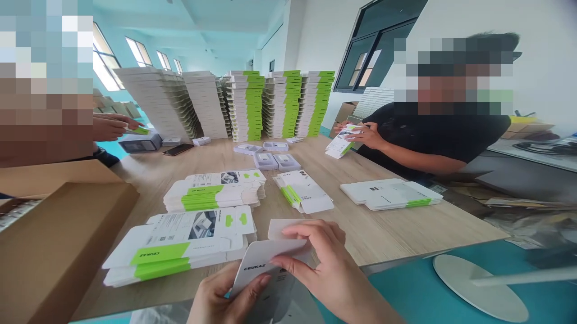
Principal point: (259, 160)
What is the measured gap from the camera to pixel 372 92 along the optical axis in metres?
1.783

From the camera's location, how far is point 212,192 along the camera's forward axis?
349 millimetres

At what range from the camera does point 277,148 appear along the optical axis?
0.776 meters

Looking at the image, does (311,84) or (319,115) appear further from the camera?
(319,115)

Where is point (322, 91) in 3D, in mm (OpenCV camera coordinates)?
(348, -503, 772)

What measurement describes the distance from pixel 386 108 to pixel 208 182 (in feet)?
3.281

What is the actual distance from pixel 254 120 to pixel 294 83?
32.0 cm

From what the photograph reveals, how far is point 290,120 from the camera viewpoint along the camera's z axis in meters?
0.871

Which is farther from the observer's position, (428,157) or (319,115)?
(319,115)

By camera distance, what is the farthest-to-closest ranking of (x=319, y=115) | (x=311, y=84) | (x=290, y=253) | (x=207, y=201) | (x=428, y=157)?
(x=319, y=115) → (x=311, y=84) → (x=428, y=157) → (x=207, y=201) → (x=290, y=253)

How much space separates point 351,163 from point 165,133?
1.019 metres

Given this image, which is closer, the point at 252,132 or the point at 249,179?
the point at 249,179

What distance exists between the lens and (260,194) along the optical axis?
0.397 m

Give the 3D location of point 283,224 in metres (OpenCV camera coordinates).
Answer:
(0.033, 0.122, 0.197)

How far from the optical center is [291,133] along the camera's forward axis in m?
0.938

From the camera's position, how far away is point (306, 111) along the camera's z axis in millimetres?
845

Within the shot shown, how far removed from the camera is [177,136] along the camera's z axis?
0.853 m

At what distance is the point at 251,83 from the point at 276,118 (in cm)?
28.1

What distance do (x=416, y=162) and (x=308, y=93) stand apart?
64.4 cm

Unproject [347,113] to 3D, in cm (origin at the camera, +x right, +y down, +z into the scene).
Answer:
(134.5, -94.8, 215.0)

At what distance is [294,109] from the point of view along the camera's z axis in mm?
819

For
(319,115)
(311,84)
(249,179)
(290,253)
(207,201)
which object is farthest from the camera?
(319,115)

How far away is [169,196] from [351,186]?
0.563 metres
